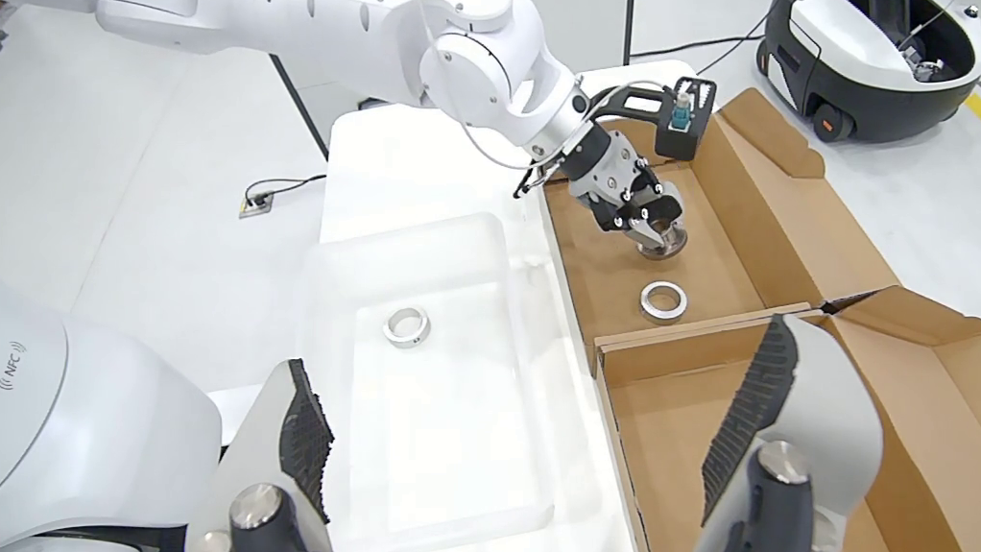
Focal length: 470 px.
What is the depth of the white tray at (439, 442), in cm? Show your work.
Physical span ~ 30.9 cm
Edges: (390, 232), (447, 546)
Apparent span = sqrt((447 - 390)**2 + (546 - 232)**2) = 319 px
Depth = focal length * physical span / apparent span = 470 * 30.9 / 319 = 45.5 cm
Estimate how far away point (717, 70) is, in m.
1.897
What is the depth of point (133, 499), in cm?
39.0
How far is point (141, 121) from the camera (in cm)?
197.6
